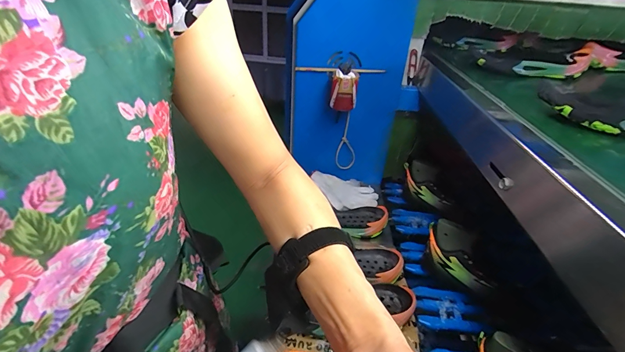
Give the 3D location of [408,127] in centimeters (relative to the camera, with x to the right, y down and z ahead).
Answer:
(27.8, -14.1, 94.1)

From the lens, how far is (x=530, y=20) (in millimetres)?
797

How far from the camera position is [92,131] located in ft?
0.509

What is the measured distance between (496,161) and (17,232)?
1.674ft

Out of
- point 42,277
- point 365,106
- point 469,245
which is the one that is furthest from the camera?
point 365,106

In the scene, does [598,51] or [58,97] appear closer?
[58,97]

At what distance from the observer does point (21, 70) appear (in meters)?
0.130

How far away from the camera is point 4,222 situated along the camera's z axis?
0.132 m

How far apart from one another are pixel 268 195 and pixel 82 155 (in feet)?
0.655

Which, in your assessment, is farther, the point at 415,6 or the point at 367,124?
the point at 367,124

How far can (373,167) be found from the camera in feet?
3.243

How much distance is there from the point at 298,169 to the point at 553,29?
834mm

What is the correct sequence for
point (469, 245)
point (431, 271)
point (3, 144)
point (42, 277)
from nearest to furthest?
point (3, 144), point (42, 277), point (469, 245), point (431, 271)

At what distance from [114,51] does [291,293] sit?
0.238 metres

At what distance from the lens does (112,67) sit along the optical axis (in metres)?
0.166

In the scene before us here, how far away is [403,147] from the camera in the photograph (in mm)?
979

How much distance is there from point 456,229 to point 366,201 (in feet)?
0.907

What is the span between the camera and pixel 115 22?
0.167 m

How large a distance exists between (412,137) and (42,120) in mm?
930

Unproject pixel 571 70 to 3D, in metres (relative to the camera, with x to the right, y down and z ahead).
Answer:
(0.566, -0.230, 0.705)

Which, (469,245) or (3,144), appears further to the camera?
(469,245)

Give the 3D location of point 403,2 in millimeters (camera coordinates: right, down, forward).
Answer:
(218, -415, 773)

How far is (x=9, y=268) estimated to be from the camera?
0.138 metres
